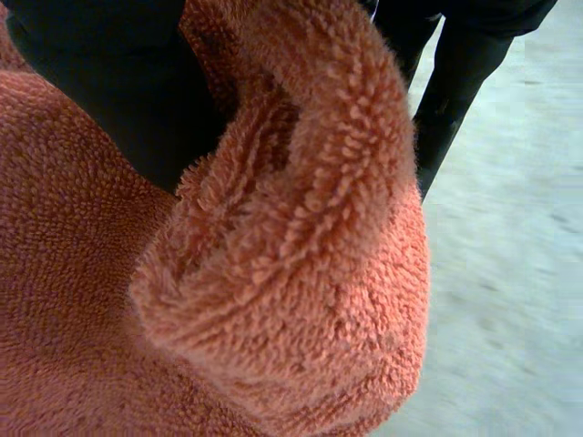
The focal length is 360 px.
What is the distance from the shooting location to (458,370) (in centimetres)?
44.6

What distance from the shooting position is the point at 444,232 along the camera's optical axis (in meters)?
0.54

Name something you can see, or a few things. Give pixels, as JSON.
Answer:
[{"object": "towel", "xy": [274, 274]}]

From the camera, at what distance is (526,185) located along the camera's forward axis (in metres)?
0.59

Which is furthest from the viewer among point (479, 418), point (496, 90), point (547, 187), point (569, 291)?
point (496, 90)

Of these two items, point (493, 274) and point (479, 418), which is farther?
point (493, 274)

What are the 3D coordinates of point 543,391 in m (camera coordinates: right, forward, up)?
(0.317, 0.442, -0.219)

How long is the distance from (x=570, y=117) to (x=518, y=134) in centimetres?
12.7

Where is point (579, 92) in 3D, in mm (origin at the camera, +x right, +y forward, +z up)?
(578, 705, 244)

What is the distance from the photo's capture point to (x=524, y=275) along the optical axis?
1.687 ft

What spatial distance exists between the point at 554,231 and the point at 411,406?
359mm

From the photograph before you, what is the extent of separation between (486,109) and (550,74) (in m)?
0.20

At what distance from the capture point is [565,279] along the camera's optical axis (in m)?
0.52

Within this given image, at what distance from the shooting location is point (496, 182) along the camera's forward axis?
58.9 centimetres

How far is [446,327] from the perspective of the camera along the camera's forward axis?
1.545 feet

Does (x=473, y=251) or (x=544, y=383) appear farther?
(x=473, y=251)

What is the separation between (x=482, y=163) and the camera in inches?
23.84

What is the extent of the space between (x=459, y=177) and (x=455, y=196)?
0.125ft
